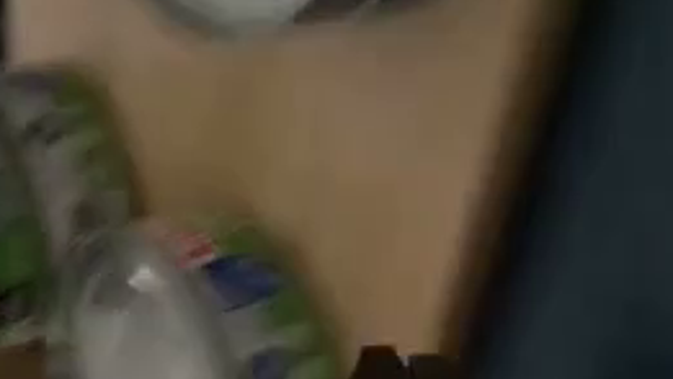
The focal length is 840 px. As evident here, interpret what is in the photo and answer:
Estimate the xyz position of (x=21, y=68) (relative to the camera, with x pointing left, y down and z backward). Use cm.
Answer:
(9.4, -3.6, -25.2)

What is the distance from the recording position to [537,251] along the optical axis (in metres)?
0.20

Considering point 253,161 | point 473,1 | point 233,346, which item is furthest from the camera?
point 253,161

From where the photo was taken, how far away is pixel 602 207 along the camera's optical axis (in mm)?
187

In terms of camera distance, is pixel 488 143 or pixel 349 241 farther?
pixel 349 241

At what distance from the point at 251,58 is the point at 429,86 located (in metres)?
0.05

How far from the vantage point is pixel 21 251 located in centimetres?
22.4

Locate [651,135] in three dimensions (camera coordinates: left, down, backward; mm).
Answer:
(-66, -11, -176)

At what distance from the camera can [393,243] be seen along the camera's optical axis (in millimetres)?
176

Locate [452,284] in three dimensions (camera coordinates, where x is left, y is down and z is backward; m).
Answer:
(-0.023, 0.019, -0.168)

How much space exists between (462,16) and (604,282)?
7.6 cm

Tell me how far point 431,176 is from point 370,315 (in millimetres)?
40

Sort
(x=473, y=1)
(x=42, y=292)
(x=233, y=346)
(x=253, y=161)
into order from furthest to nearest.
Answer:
(x=42, y=292), (x=253, y=161), (x=233, y=346), (x=473, y=1)

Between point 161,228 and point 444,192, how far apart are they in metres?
0.07

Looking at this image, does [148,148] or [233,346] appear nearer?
[233,346]

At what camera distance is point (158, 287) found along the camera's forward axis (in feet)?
0.62

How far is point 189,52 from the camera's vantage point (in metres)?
0.22

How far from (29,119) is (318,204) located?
3.72 inches

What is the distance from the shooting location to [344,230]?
0.19m

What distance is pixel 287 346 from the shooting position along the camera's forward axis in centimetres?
18.4

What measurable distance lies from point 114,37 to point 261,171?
0.230 feet

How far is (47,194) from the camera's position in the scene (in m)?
0.23

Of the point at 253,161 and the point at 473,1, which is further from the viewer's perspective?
the point at 253,161
